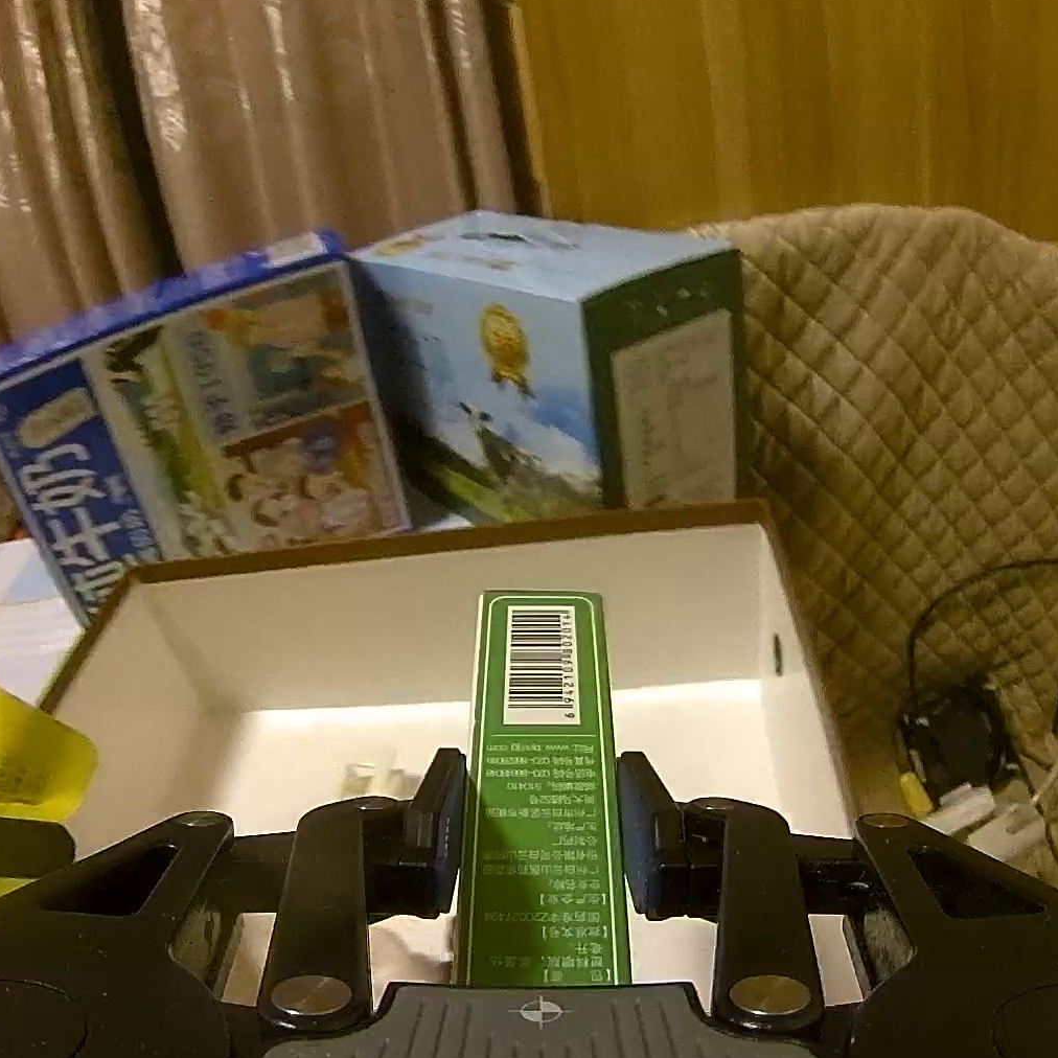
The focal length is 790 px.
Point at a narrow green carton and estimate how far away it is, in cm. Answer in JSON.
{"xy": [544, 760], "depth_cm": 12.6}
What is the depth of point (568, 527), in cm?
37.0
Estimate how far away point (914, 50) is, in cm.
44.5
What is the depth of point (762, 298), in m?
0.532
